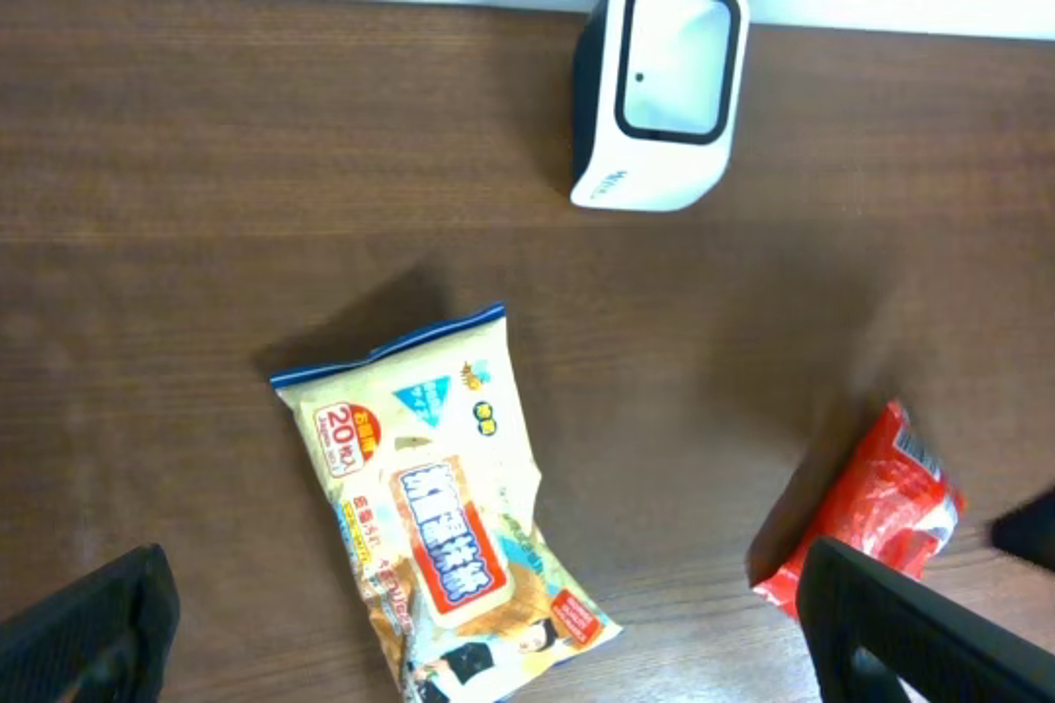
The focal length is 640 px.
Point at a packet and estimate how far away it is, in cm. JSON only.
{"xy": [409, 418], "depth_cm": 35.5}
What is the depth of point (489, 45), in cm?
42.5
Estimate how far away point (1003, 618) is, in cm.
48.9
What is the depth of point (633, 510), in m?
0.422
